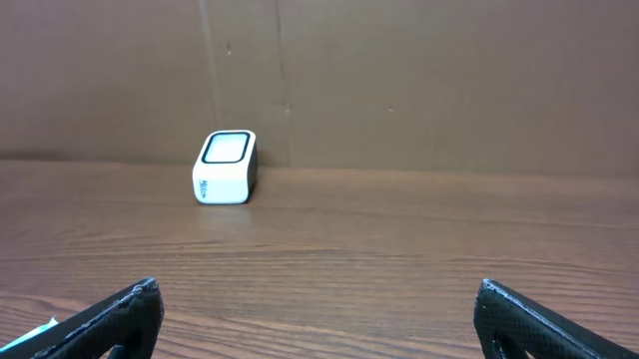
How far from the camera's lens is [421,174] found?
61.2 centimetres

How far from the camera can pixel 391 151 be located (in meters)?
0.62

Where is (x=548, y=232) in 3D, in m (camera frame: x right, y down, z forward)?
(0.311, 0.073, 0.431)

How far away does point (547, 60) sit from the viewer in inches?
20.33

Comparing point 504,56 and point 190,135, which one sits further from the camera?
point 190,135

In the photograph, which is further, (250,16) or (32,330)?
(250,16)

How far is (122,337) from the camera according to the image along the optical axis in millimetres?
77

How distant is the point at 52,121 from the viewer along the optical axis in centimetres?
74.1

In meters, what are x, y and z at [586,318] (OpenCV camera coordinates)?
(0.257, 0.134, 0.305)

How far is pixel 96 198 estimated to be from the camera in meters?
0.57

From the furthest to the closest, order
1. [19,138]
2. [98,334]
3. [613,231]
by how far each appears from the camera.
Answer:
[19,138] > [613,231] > [98,334]

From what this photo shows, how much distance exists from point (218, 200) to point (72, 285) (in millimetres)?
220

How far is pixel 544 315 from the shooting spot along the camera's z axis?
0.227ft

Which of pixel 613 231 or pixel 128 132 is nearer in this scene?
pixel 613 231

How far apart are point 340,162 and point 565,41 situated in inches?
16.32

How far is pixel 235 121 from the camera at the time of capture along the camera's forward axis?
0.66 meters

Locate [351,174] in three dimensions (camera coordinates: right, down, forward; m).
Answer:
(0.068, -0.008, 0.626)

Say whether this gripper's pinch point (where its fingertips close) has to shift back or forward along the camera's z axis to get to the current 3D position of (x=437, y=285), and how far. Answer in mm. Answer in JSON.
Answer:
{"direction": "forward", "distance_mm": 258}

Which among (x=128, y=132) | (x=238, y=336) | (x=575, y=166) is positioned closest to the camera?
(x=238, y=336)

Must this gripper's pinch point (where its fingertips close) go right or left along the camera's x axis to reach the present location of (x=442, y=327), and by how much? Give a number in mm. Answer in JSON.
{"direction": "right", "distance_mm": 119}

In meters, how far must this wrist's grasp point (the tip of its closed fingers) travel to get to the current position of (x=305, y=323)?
0.24

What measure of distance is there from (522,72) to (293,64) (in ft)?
1.28

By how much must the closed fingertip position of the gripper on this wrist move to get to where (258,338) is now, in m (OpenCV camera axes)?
(-0.054, 0.115, 0.206)

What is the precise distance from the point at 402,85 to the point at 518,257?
33.2 cm

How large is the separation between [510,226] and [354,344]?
29.3 cm

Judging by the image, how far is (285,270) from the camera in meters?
0.39

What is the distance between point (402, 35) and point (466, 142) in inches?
8.77
